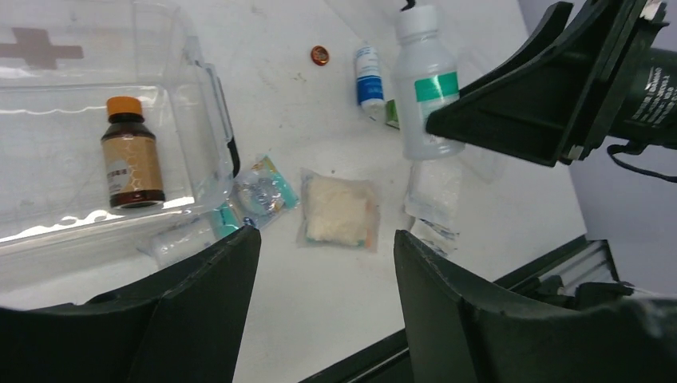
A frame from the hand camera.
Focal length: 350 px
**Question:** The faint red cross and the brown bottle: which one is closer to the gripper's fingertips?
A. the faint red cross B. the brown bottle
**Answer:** B. the brown bottle

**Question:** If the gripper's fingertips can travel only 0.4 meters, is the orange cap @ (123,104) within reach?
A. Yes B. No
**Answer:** A. Yes

